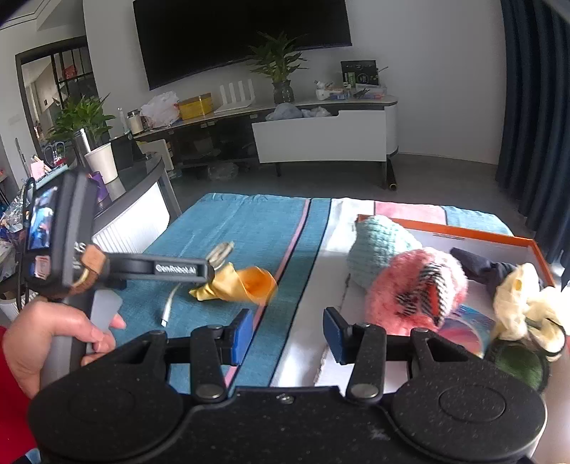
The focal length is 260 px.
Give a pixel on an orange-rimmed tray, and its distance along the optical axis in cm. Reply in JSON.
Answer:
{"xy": [462, 233], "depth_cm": 24.4}

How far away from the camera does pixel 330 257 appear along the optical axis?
31.4cm

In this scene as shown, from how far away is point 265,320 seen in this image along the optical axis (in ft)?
0.838

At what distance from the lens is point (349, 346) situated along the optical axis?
0.294 ft

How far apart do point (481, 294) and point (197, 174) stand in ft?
5.735

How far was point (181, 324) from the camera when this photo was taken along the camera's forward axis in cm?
26.2

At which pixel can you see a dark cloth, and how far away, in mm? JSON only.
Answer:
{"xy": [480, 266], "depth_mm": 215}

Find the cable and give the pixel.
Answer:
(220,251)

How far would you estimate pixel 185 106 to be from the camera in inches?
53.77

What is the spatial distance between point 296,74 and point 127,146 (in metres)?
1.043

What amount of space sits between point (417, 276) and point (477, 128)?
5.142ft

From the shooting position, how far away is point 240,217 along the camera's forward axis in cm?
42.2

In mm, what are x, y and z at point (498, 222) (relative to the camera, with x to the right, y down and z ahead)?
(334, -45, 314)

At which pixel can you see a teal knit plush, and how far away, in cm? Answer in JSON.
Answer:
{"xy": [377, 243], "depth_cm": 22.1}

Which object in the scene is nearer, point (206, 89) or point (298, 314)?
point (298, 314)

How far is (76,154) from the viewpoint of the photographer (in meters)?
0.594

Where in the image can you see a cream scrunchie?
[523, 303]

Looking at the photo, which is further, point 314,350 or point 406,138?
point 406,138

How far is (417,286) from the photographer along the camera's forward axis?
166 millimetres

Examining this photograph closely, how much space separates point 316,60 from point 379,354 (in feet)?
5.047

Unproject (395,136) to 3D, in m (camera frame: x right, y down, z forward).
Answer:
(0.538, -0.557, 1.124)

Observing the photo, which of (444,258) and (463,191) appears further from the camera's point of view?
(463,191)
